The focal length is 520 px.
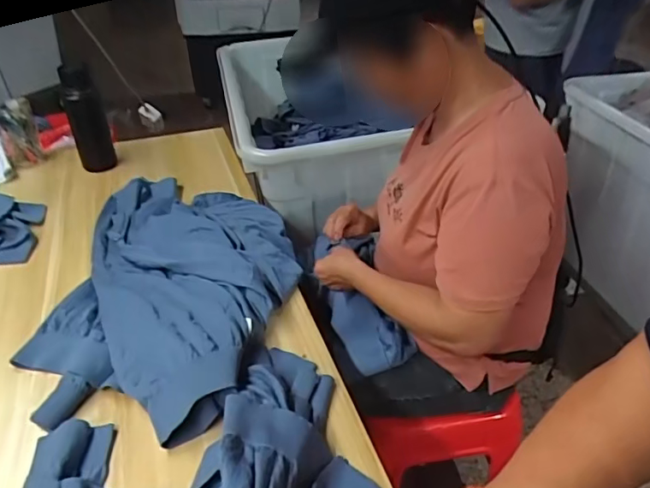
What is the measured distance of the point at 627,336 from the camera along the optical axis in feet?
5.811

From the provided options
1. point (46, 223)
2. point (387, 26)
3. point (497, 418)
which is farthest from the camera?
point (46, 223)

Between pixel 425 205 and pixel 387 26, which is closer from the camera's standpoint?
pixel 387 26

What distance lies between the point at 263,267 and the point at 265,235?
0.287 feet

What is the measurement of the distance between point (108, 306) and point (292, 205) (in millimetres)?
529

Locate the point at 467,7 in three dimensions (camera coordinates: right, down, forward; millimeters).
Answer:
(214, -355, 776)

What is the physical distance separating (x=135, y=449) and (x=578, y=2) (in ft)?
6.477

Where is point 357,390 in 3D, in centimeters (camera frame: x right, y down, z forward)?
(5.2, 23.6, 83.2)

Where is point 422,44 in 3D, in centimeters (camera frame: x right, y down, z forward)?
(14.2, -29.0, 75.4)

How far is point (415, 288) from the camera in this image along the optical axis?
0.753 meters

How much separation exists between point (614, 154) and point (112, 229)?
4.412ft

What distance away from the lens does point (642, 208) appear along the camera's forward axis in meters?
1.375

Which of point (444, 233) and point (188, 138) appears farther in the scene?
point (188, 138)

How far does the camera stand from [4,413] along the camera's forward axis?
2.253 ft

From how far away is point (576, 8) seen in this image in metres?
1.843

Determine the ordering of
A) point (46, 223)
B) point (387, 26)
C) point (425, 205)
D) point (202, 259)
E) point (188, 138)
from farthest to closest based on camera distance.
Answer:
point (188, 138) > point (46, 223) > point (202, 259) > point (425, 205) > point (387, 26)

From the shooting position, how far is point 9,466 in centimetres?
63.0

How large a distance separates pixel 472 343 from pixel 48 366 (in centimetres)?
59.1

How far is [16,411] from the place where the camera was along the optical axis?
68.4 cm

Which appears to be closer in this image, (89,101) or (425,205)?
(425,205)

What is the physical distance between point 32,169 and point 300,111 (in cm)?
80.0

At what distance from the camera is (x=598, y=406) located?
1.161 ft

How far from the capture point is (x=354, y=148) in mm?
1108
